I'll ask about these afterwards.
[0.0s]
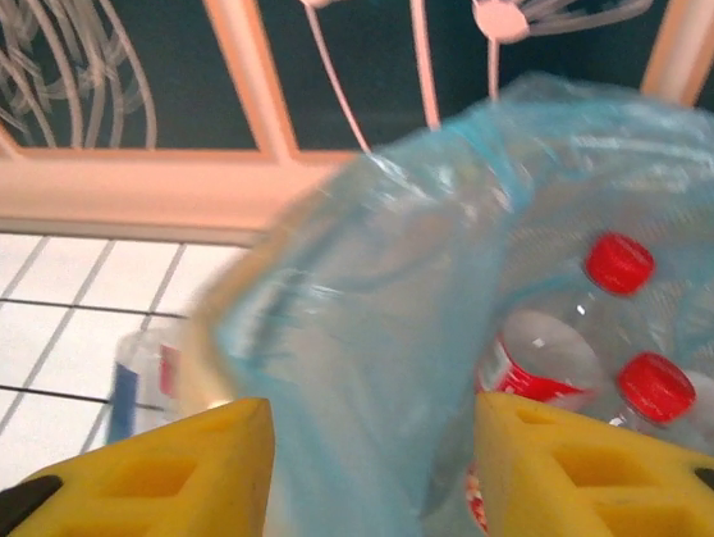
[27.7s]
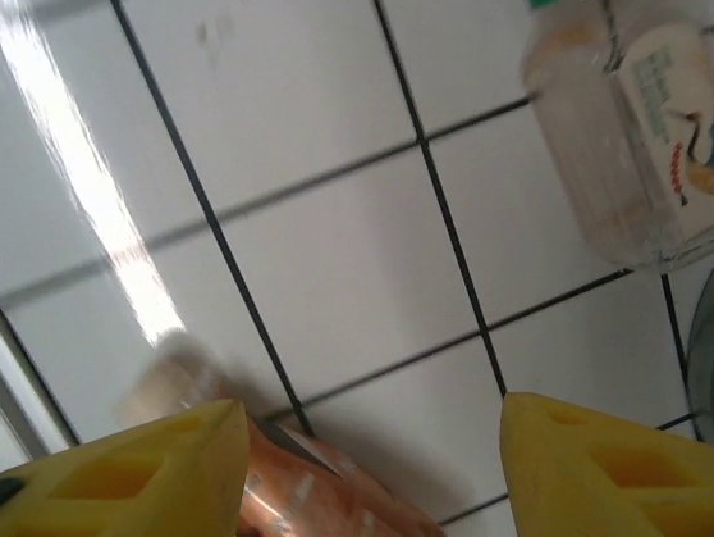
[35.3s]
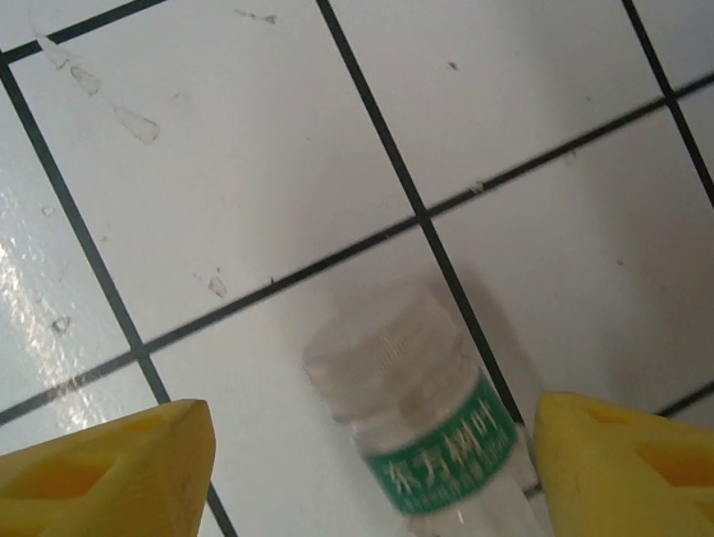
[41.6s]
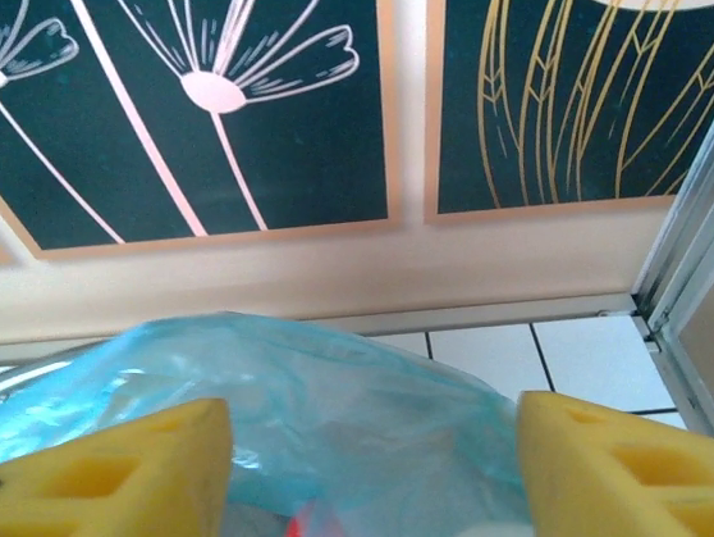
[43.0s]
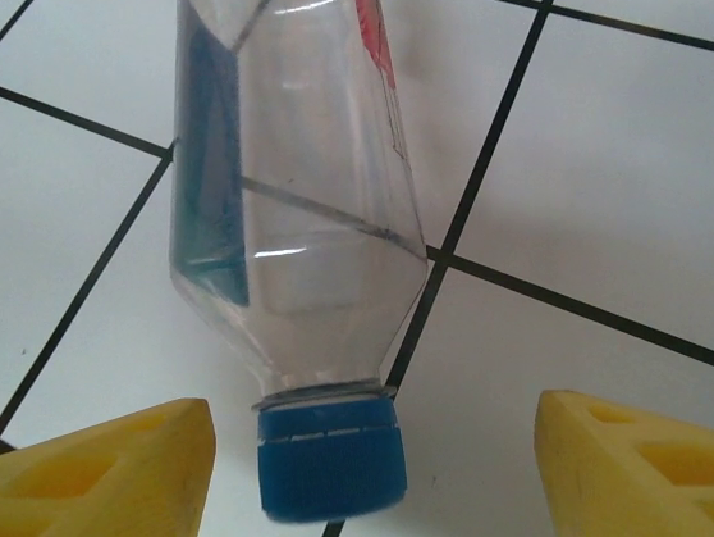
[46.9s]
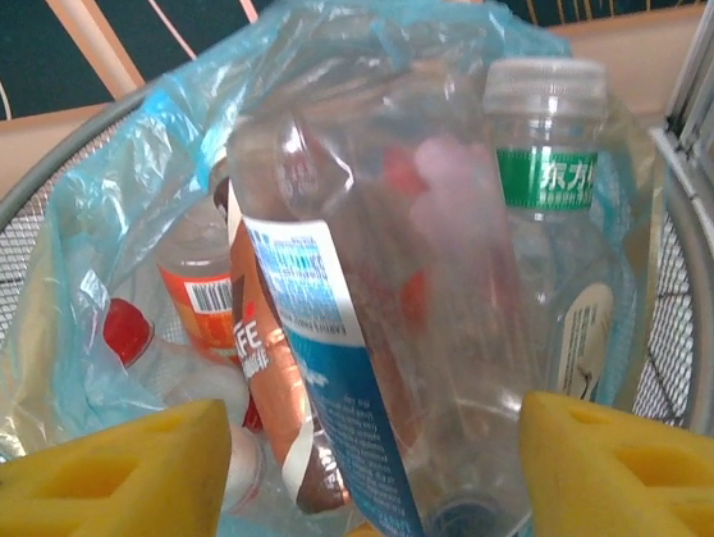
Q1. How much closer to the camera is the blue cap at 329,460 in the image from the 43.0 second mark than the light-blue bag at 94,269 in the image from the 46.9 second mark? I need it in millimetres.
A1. 108

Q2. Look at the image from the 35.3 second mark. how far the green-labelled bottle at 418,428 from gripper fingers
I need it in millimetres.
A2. 31

